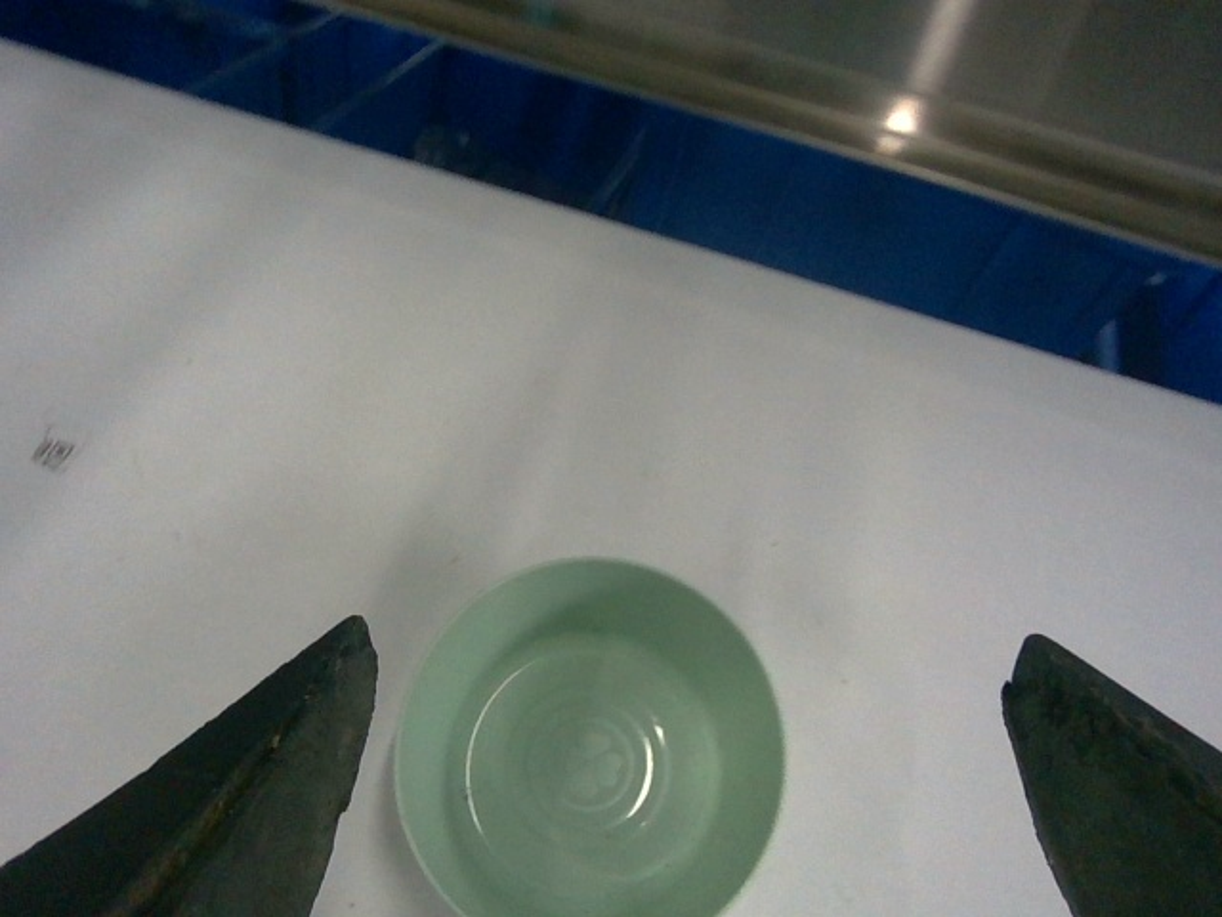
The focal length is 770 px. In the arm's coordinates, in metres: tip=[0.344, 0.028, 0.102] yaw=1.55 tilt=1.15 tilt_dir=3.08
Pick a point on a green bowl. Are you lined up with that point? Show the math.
Green bowl: at (592, 753)
Going straight down, the gripper lands at: (597, 875)
Error right in the image ~ -0.003 m
Error up in the image ~ 0.039 m
Image right, in the arm's axes = (cos(yaw), sin(yaw)) = (cos(1.55), sin(1.55)) = (0.021, 1.000)
Image up, in the arm's axes = (-sin(yaw), cos(yaw)) = (-1.000, 0.021)
Move = error right * image right + error up * image up = -0.003 * (0.021, 1.000) + 0.039 * (-1.000, 0.021) = (-0.039, -0.002) m
New position = tip + move = (0.344, 0.028) + (-0.039, -0.002) = (0.305, 0.026) m
Length of the move = sqrt((-0.039)**2 + (-0.002)**2) = 0.039 m
Lined up (within 0.02 m)? 0.039 >= 0.02, so no
